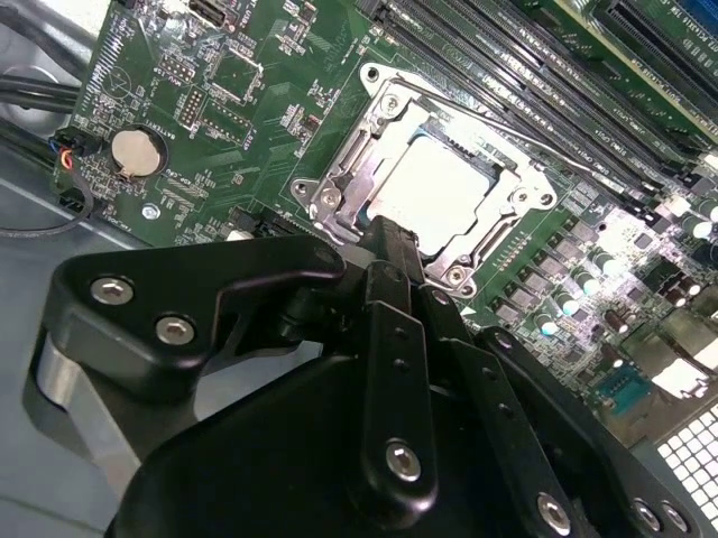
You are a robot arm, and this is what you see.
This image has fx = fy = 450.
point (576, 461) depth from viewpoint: 9.2 centimetres.
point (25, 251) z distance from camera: 17.1 centimetres.
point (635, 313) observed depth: 22.9 centimetres.
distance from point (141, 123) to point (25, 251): 6.9 centimetres.
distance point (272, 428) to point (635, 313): 22.6 centimetres.
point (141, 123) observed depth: 18.8 centimetres.
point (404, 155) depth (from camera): 18.6 centimetres.
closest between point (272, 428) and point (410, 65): Point (272, 428).
